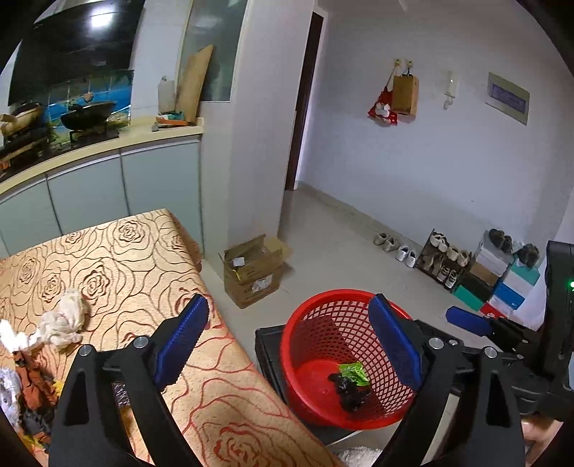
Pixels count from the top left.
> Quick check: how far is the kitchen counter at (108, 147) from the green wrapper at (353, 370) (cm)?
105.6
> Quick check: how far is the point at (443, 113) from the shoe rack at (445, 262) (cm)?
113.2
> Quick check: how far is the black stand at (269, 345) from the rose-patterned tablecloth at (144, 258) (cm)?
28.4
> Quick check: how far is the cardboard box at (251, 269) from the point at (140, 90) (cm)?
128.1
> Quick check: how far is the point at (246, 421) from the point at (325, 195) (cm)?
224.1
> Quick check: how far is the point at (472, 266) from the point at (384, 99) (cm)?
146.3
